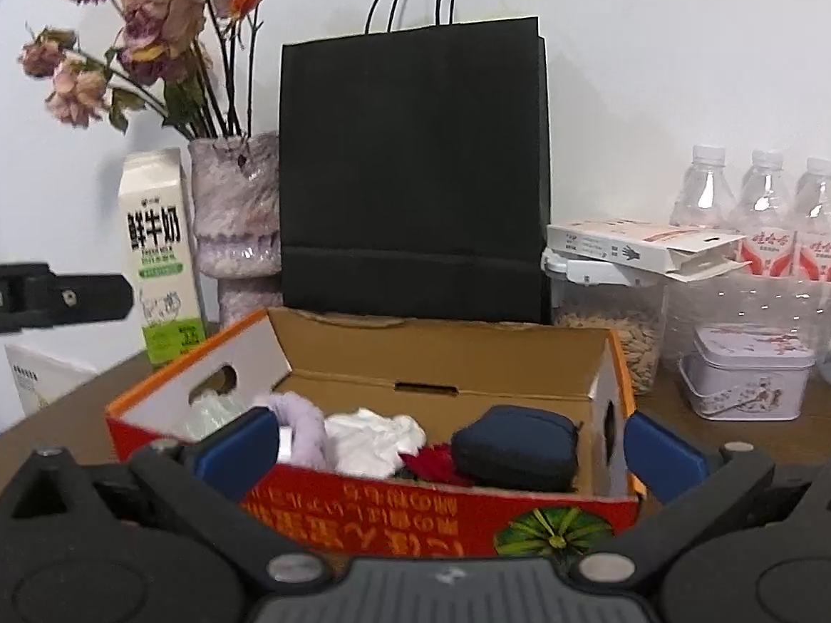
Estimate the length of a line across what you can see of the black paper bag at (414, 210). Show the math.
True size ≈ 25.3 cm
Edges: (412, 29), (416, 319)
Size in the image = √((416 - 412)² + (319 - 29)²) = 290 px
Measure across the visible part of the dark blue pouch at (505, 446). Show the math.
True size ≈ 7.0 cm
Edges: (450, 441), (577, 453)
Size in the image = √((577 - 450)² + (453 - 441)²) = 128 px
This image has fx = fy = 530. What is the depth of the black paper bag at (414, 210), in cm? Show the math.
Depth = focal length × true size / size in the image = 530 × 25.3 / 290 = 46.2 cm
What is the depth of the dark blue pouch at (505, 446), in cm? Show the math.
Depth = focal length × true size / size in the image = 530 × 7.0 / 128 = 29.0 cm
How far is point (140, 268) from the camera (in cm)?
49.3
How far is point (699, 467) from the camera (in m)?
0.091
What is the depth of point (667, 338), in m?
0.476
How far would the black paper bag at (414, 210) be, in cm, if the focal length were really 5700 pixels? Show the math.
Depth = focal length × true size / size in the image = 5700 × 25.3 / 290 = 497.3 cm
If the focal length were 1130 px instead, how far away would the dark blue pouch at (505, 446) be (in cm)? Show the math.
Depth = focal length × true size / size in the image = 1130 × 7.0 / 128 = 61.8 cm
